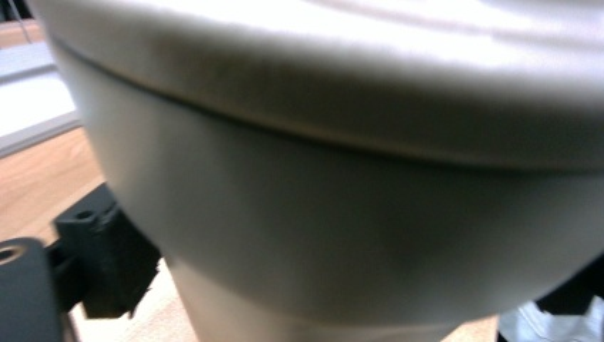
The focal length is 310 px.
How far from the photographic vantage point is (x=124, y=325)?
13.5cm

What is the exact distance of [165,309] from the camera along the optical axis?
5.57 inches

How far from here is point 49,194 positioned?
0.611ft

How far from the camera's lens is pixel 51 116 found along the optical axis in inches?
8.72

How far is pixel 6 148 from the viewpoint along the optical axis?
205 millimetres

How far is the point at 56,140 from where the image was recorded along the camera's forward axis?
22.5 cm

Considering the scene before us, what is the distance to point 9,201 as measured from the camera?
0.586 feet

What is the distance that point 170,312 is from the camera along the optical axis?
141 mm

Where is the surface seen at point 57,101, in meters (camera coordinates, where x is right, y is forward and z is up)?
(-0.188, 0.236, 0.054)

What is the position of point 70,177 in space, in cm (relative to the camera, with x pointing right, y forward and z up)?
(-15.0, 19.9, -0.4)

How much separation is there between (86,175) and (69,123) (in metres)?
0.06

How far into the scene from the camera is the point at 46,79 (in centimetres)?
26.0

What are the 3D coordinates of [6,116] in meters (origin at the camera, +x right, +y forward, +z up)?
(-0.208, 0.216, 0.039)

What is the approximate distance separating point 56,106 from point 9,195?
81 mm
